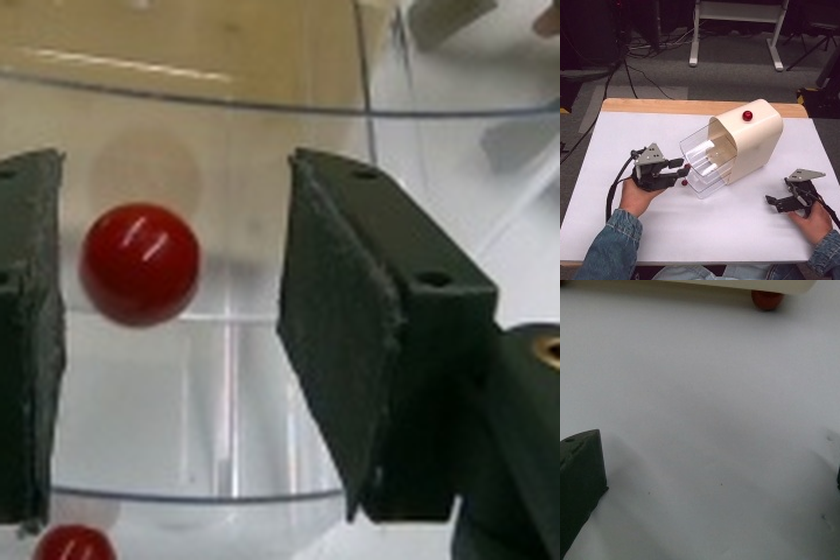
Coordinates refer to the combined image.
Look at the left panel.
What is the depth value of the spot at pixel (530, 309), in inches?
Looks like 11.9in.
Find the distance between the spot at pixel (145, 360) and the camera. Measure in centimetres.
24.6cm.
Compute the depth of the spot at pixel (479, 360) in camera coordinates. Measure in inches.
Looks like 3.4in.
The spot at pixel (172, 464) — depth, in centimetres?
Around 22.4cm.
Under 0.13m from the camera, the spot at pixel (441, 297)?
Yes
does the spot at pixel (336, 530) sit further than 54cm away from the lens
No
